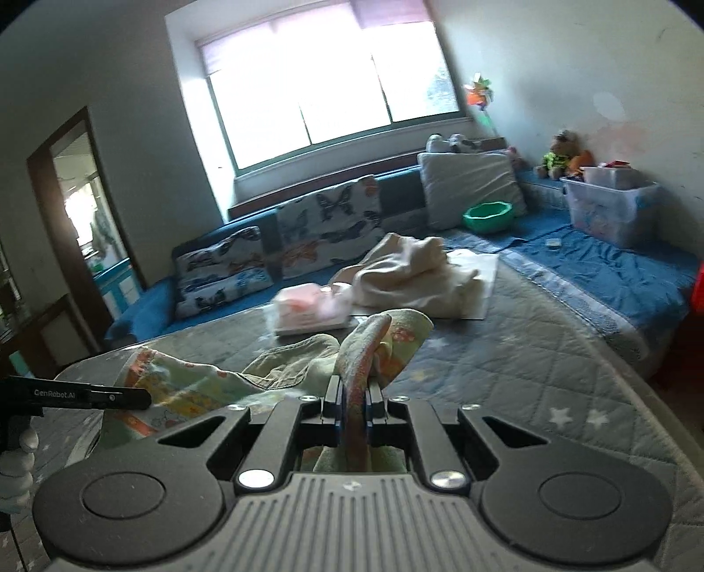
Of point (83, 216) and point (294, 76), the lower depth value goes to point (294, 76).
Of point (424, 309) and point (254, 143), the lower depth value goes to point (424, 309).
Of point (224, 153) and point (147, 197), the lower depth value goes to point (147, 197).
